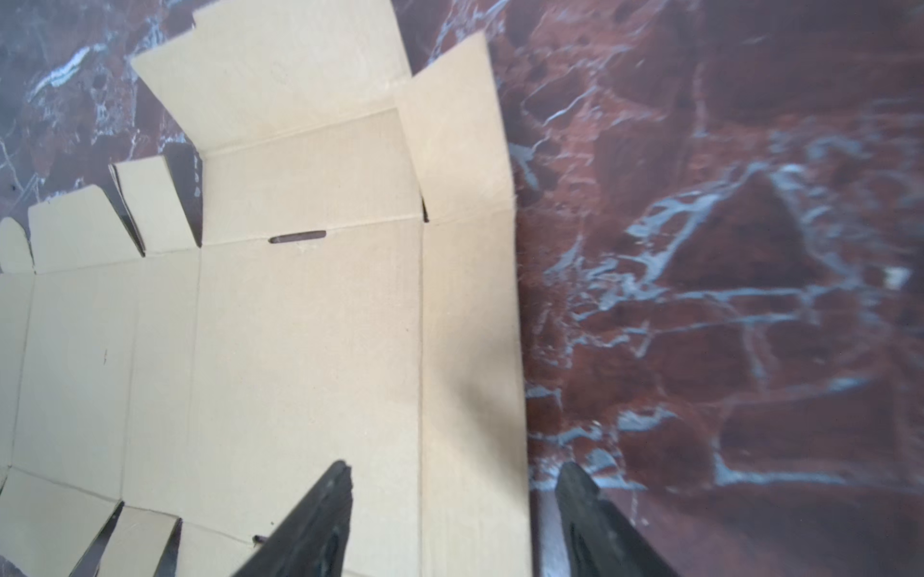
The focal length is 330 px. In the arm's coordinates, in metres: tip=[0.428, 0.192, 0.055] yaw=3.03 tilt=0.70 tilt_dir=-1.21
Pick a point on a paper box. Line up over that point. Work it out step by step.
Paper box: at (232, 363)
Going straight down, the gripper lands at: (484, 436)
Error right in the picture ≈ -0.147 m
Error up in the picture ≈ 0.025 m
Picture right, in the arm's axes = (cos(yaw), sin(yaw)) = (cos(3.03), sin(3.03)) = (-0.994, 0.111)
Picture up, in the arm's axes = (-sin(yaw), cos(yaw)) = (-0.111, -0.994)
Move = error right × picture right + error up × picture up = -0.147 × (-0.994, 0.111) + 0.025 × (-0.111, -0.994) = (0.143, -0.041) m
Goal = tip + move = (0.428, 0.192) + (0.143, -0.041) = (0.571, 0.151) m
Length of the move = √(0.143² + (-0.041)²) = 0.149 m
Lined up before moving (within 0.02 m)? 0.149 ≥ 0.02, so no
